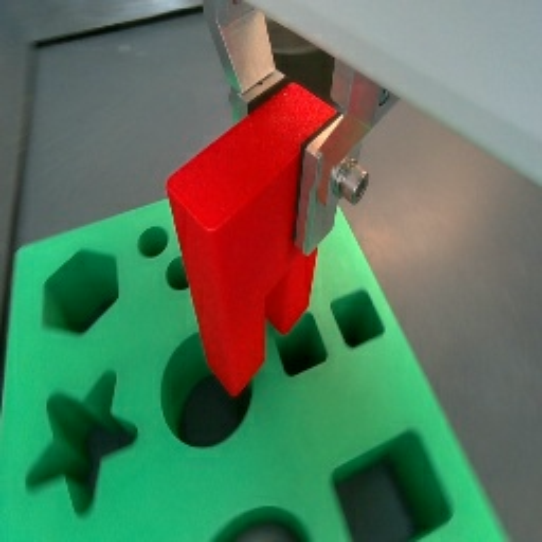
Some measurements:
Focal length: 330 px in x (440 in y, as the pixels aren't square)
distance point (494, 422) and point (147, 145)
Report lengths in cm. My estimate is 36.2 cm.
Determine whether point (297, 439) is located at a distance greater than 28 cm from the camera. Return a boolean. false
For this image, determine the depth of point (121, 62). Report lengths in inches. Roughly 17.1 in from the viewpoint.
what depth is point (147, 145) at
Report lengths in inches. About 14.1 in from the camera.
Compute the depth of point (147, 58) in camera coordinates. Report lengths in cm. It's roughly 43.7 cm from the lens.
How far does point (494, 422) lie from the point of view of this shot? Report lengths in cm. About 22.4 cm.
